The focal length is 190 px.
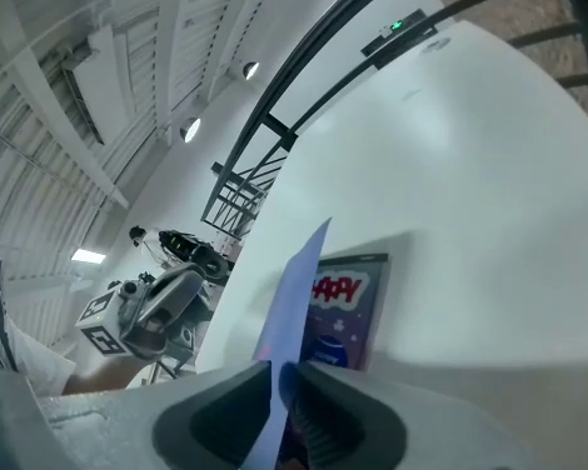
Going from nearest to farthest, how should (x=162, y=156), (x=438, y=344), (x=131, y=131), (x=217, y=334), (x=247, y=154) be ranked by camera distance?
(x=438, y=344)
(x=217, y=334)
(x=131, y=131)
(x=162, y=156)
(x=247, y=154)

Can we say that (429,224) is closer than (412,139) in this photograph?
Yes

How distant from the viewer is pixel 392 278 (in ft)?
0.418

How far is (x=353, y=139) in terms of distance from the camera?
303 millimetres

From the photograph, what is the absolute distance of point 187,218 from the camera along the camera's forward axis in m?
4.086

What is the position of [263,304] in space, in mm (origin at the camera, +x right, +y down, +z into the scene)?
(-45, 101, 262)

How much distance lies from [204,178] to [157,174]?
1.132 meters

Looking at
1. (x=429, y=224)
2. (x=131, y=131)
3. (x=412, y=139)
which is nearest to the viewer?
(x=429, y=224)

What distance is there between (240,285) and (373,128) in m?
0.380

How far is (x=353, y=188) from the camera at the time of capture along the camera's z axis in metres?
0.233

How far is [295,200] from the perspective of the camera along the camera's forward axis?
0.366 meters

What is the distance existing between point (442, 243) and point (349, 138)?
271mm

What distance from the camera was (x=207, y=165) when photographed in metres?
4.424

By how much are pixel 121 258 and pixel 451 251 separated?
16.371 feet

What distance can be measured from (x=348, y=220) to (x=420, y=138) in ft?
0.391

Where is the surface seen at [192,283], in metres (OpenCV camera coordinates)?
(-0.119, 0.054, 0.198)

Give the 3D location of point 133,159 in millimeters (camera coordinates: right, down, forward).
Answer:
(-3307, -1727, 3192)

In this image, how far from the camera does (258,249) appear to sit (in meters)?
0.407

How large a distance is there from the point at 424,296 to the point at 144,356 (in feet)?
1.048

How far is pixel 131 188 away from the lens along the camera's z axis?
3.452 metres

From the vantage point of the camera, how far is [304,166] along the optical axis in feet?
1.415

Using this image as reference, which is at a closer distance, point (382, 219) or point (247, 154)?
point (382, 219)

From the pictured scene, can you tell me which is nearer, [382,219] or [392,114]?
[382,219]
